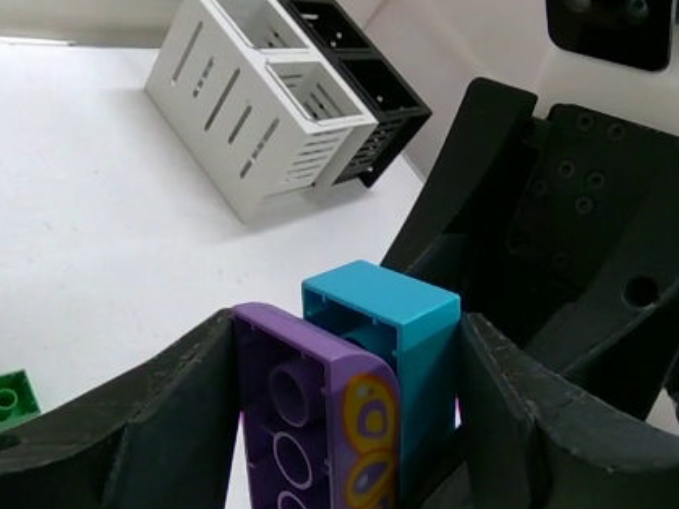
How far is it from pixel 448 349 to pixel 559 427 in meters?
0.060

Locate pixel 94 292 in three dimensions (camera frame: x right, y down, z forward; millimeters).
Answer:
(-187, 29, 495)

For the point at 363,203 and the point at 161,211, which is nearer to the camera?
the point at 161,211

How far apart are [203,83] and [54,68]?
0.472ft

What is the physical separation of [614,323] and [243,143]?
0.490 meters

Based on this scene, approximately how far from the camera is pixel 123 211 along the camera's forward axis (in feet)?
1.830

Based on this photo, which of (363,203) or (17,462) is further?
(363,203)

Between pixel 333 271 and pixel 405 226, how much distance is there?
0.046 meters

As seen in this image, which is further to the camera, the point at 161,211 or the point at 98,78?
the point at 98,78

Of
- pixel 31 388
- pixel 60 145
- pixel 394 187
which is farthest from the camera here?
pixel 394 187

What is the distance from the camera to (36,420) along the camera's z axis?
0.088 m

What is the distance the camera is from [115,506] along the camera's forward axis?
7.7cm

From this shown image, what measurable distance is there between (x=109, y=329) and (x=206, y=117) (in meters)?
0.239

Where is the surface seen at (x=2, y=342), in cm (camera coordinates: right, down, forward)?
(-22.6, 5.9, 43.5)

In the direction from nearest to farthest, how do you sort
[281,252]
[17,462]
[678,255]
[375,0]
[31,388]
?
[17,462] → [678,255] → [31,388] → [281,252] → [375,0]

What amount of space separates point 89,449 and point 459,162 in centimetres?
14.4

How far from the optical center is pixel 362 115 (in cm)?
61.3

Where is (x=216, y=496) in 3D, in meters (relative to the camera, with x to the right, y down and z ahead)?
(-0.024, 0.047, 0.123)

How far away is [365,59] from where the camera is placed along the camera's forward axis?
0.697 m

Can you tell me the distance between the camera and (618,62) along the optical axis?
7.27 inches

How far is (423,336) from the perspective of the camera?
131mm

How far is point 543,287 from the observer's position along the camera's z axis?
0.195 metres

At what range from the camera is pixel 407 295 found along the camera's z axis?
13.7 centimetres
